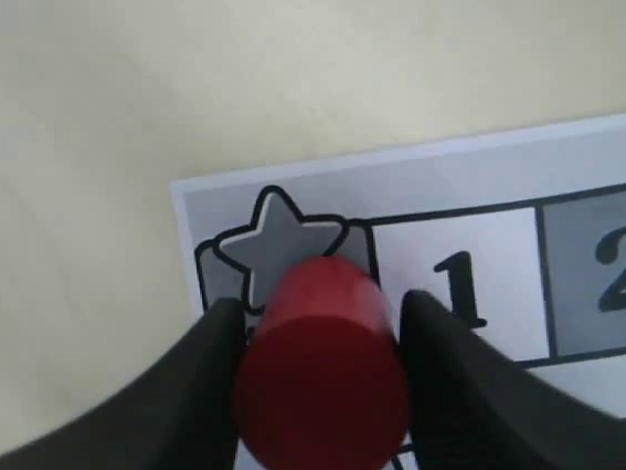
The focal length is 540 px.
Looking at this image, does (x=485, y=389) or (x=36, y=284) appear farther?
(x=36, y=284)

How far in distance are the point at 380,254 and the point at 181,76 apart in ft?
0.256

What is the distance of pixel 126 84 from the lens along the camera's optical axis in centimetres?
15.7

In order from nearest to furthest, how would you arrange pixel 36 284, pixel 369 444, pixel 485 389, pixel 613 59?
pixel 485 389 < pixel 369 444 < pixel 613 59 < pixel 36 284

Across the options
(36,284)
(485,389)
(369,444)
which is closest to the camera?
(485,389)

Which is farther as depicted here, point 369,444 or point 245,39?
point 245,39

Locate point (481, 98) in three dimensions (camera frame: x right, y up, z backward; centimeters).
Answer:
(4.7, 3.8, -15.2)

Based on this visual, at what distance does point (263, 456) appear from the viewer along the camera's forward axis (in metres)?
0.105

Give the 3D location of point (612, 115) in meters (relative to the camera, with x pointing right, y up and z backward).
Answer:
(0.082, 0.033, -0.151)

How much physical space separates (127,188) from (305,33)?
2.74 inches

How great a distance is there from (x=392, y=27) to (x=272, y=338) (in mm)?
95

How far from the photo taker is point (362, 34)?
0.496 ft

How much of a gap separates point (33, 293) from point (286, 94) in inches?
3.92

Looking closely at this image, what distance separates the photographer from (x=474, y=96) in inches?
6.00

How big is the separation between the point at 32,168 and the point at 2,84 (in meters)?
0.026

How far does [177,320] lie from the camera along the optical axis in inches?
6.64

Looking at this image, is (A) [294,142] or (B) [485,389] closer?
(B) [485,389]

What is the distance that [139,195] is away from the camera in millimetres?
162

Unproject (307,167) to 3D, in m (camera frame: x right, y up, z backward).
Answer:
(-0.002, 0.020, -0.158)

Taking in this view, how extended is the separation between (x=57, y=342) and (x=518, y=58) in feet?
0.528

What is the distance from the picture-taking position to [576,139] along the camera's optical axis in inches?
6.00

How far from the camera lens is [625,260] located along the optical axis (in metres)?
0.157

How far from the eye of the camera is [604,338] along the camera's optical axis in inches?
6.34
